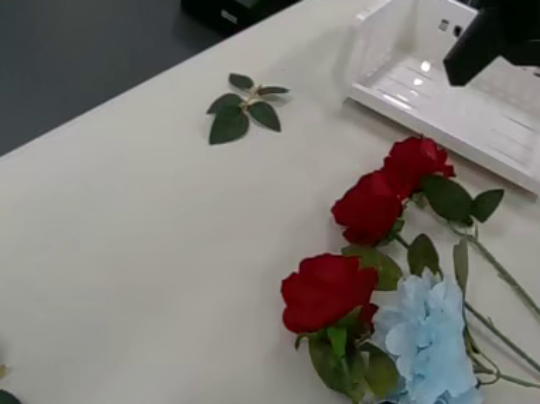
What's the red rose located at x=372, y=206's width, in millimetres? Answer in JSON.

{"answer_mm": 72}

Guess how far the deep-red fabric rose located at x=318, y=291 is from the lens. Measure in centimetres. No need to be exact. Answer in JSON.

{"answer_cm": 46}

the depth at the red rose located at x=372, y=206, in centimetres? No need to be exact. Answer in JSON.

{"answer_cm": 58}

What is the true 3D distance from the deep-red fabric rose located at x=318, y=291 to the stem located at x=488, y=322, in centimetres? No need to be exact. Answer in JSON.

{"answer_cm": 21}

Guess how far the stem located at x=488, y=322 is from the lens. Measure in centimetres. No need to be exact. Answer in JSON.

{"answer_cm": 57}

